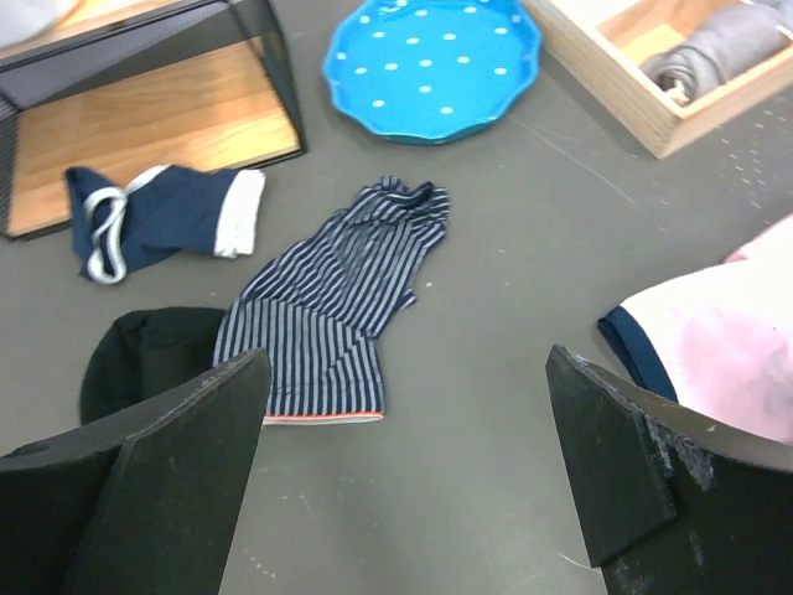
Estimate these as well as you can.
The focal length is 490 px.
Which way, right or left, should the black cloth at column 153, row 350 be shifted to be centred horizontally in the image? right
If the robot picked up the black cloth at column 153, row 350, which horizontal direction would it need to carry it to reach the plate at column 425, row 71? right
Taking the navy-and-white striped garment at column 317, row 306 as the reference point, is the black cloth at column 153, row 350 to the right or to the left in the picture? left
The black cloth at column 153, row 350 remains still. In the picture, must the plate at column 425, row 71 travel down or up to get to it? down
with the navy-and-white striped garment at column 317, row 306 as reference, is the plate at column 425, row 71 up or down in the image up
